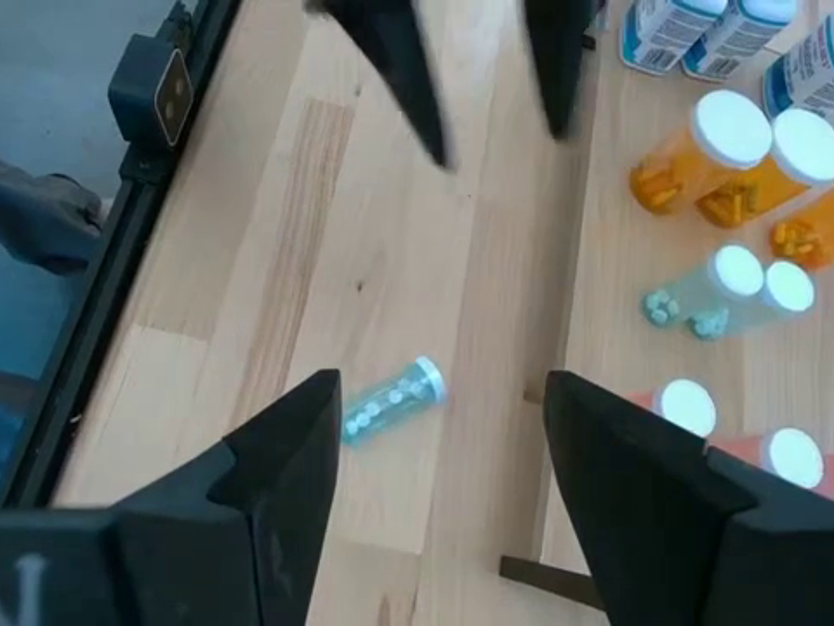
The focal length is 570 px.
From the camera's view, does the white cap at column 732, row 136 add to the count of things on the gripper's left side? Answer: no
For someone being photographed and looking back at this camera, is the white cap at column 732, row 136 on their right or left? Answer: left
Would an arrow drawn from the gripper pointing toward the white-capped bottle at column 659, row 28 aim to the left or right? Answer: right
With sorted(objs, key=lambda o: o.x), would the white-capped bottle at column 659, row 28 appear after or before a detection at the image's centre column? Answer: after
